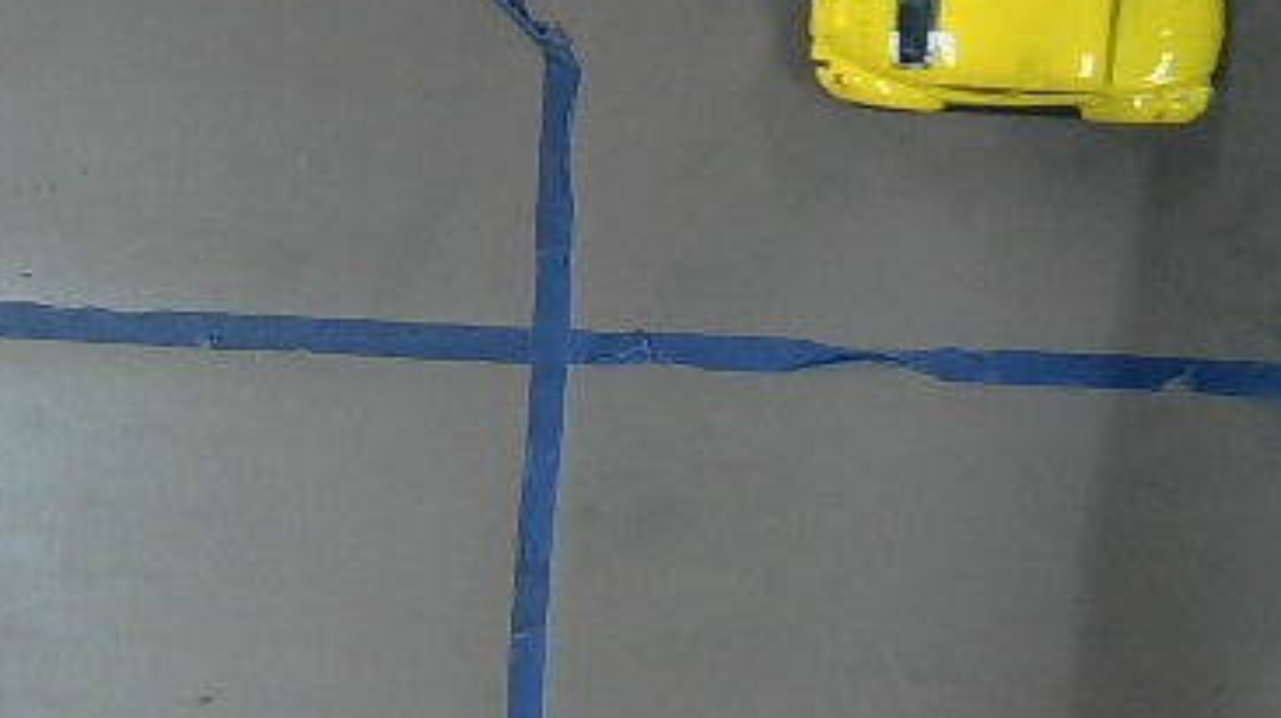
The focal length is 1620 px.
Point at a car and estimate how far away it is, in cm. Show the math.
Pixel: (932, 19)
Edges: (810, 16), (1222, 33)
Apparent size = sqrt((1222 - 810)**2 + (33 - 16)**2) = 412 px
Real size ~ 10.1 cm
Depth = focal length * real size / apparent size = 1620 * 10.1 / 412 = 39.7 cm
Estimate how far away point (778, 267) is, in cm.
45.0
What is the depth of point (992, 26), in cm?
41.7
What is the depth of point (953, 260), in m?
0.449
